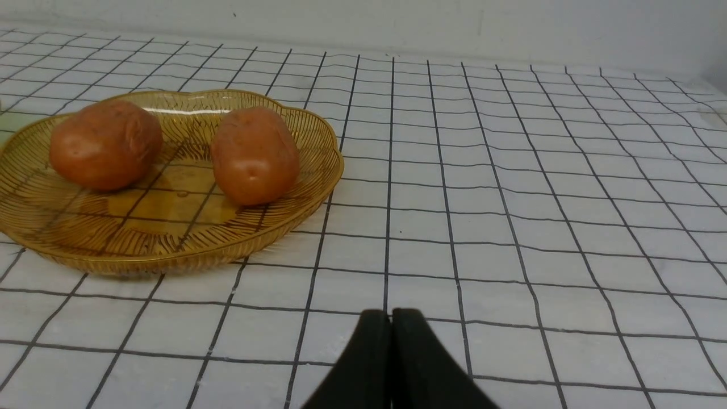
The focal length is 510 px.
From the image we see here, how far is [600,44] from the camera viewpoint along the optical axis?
2.375 ft

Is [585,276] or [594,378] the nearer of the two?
[594,378]

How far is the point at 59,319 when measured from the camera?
11.81 inches

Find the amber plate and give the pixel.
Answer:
(170,249)

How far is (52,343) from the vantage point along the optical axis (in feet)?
0.934

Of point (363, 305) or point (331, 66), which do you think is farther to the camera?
point (331, 66)

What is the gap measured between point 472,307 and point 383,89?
37.0cm

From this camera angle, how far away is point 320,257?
1.179ft

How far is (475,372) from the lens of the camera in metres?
0.287

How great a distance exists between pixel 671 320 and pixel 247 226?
0.294m

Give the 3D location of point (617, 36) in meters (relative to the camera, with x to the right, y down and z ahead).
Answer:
(0.336, -0.245, 0.715)

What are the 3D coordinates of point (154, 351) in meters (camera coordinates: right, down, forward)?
(-0.121, 0.076, 0.284)

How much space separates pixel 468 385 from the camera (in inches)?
3.27

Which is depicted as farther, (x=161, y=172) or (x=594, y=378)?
(x=161, y=172)

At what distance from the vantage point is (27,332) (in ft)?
0.953

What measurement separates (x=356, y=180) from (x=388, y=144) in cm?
8.0

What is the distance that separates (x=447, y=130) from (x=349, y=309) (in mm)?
282

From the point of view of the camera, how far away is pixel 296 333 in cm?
30.2
